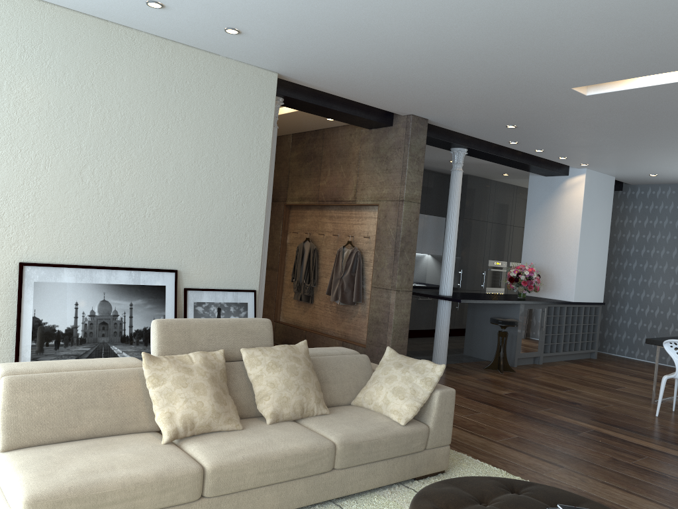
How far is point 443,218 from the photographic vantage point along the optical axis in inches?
434

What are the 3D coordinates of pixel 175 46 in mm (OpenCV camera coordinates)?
(-1331, -1699, 4790)

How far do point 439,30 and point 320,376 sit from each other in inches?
98.3

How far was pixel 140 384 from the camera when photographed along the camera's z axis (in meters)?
3.15

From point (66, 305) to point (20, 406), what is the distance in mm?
1686

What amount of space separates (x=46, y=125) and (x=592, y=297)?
8209 millimetres

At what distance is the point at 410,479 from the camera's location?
3737mm

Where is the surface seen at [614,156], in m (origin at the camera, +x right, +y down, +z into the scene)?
(3.69, -1.32, 7.86)

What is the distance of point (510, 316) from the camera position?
8320 mm

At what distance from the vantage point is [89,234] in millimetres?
4464

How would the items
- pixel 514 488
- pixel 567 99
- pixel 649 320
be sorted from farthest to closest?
pixel 649 320, pixel 567 99, pixel 514 488

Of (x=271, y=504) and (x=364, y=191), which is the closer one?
(x=271, y=504)

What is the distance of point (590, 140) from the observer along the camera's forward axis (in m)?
7.03

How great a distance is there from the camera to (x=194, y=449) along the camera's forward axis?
293 centimetres

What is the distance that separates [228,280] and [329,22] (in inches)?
92.9

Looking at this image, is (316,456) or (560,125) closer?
(316,456)

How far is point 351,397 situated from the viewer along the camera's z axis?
3.99 metres

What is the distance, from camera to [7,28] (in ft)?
13.2

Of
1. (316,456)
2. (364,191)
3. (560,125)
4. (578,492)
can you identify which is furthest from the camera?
(364,191)

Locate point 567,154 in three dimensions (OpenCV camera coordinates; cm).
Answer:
(312, -137, 802)

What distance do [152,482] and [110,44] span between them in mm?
3342

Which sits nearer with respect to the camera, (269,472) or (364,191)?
(269,472)

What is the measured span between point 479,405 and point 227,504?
3.61 m
